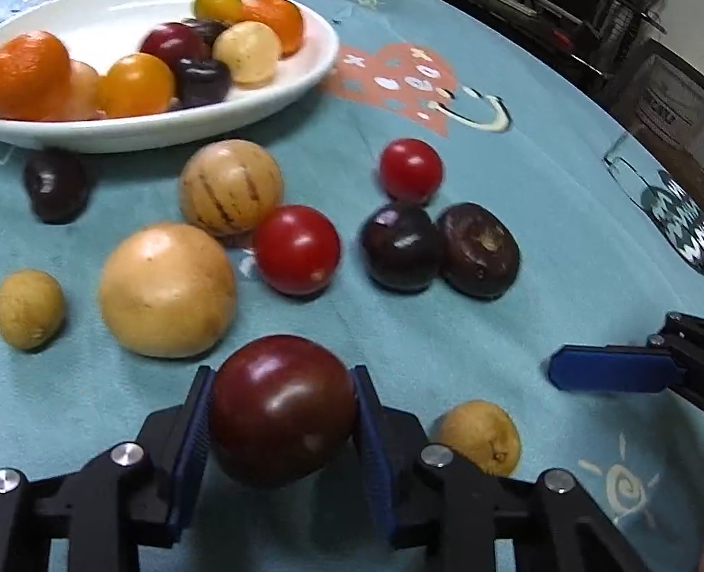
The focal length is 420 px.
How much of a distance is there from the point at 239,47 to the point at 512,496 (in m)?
0.235

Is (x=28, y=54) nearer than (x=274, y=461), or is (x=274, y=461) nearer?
(x=274, y=461)

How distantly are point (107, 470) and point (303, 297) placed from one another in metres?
0.101

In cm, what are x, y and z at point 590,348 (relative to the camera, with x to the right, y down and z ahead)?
(9.5, 2.5, 14.5)

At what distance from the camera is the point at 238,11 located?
25.0 cm

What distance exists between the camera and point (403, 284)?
0.161 metres

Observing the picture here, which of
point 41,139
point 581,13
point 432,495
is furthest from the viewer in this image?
point 581,13

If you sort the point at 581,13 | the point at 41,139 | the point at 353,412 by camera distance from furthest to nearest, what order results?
the point at 581,13 → the point at 41,139 → the point at 353,412

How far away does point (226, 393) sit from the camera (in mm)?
96

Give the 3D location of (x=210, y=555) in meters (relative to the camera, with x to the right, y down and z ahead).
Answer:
(-0.036, 0.076, 0.094)

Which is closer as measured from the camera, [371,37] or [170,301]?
[170,301]

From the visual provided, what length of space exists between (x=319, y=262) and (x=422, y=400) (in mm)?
61

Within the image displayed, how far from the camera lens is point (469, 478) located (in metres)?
0.074

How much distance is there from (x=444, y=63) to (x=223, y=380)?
1.085ft

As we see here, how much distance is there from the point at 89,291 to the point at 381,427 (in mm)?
115

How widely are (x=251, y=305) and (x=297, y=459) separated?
2.72 inches

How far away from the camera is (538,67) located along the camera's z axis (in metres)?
0.400

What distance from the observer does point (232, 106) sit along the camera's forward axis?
0.158 metres

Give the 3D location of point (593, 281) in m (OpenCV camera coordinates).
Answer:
(0.133, -0.001, 0.202)

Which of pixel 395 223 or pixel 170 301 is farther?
pixel 395 223

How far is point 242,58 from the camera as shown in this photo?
0.662 ft

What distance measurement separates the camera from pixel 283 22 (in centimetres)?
23.2

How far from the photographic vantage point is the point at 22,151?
16.1 cm
